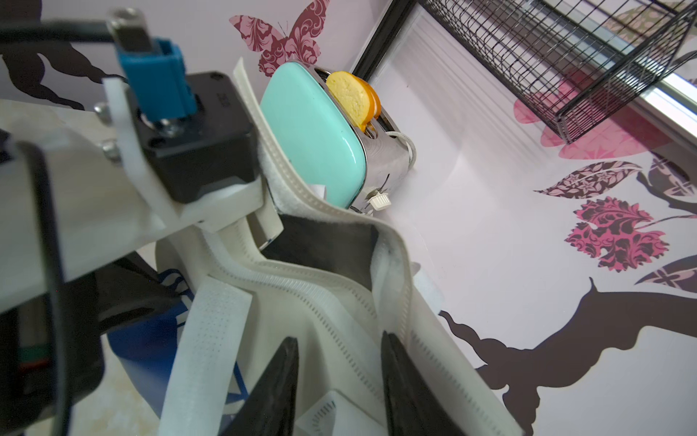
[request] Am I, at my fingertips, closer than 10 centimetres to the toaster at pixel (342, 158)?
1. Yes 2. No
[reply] 2
